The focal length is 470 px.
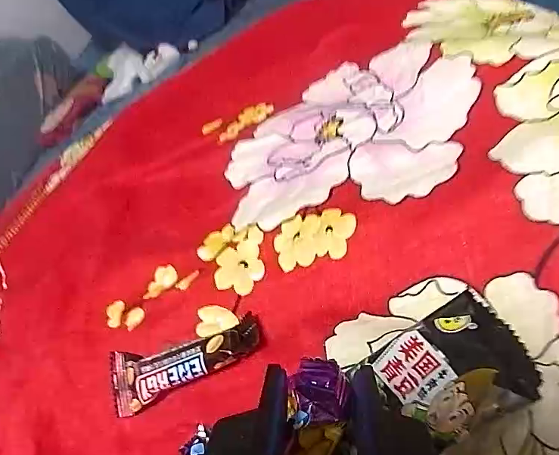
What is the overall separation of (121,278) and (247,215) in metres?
0.09

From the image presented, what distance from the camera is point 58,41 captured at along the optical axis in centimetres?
162.0

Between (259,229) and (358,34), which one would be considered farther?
(358,34)

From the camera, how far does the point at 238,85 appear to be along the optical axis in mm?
409

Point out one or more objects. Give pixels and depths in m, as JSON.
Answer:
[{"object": "black snack bag", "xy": [452, 368], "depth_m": 0.128}, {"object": "brown bar", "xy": [184, 368], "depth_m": 0.200}, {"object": "purple wrapper", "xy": [320, 394], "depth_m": 0.118}]

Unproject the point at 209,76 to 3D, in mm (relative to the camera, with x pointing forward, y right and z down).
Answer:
(463, -75, -158)

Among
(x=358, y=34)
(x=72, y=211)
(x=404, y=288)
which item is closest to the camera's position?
(x=404, y=288)

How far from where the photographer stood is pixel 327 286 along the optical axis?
20.0 cm

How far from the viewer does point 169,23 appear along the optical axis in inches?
50.73

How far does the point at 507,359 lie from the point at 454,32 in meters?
0.23

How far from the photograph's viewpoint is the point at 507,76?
21.1cm

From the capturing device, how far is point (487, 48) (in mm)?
232

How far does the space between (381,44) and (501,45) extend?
4.04 inches

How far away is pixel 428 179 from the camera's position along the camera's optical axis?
8.14 inches

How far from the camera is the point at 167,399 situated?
202 mm

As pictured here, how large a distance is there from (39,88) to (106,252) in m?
1.51

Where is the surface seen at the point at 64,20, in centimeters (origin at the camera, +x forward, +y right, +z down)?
(156.4, -85.5, -82.2)

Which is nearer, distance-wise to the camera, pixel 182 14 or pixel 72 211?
pixel 72 211
